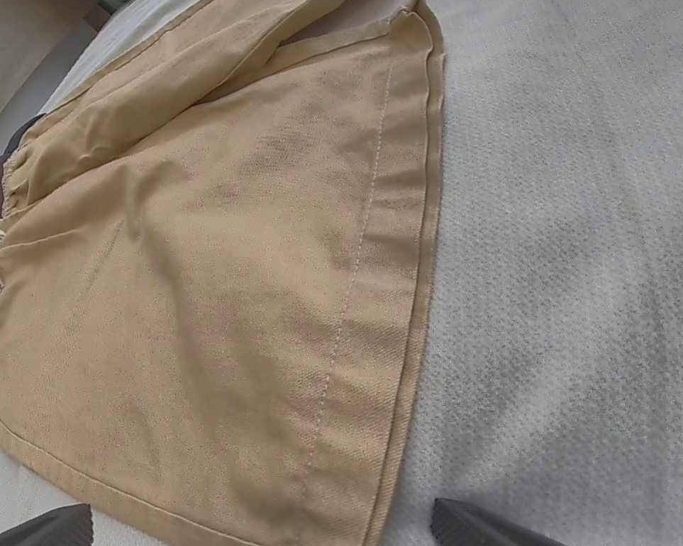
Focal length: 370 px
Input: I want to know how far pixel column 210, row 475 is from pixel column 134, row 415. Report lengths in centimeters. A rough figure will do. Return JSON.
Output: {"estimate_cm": 5}
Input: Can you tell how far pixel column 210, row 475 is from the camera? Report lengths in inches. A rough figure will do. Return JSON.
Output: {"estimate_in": 4}
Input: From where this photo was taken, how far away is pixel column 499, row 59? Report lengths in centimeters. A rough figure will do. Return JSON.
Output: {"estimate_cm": 13}
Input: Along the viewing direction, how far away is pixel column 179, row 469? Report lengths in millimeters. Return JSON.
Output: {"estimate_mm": 107}
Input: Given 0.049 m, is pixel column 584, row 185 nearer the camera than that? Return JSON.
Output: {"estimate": false}
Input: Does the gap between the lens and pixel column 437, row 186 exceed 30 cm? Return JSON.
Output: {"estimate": false}
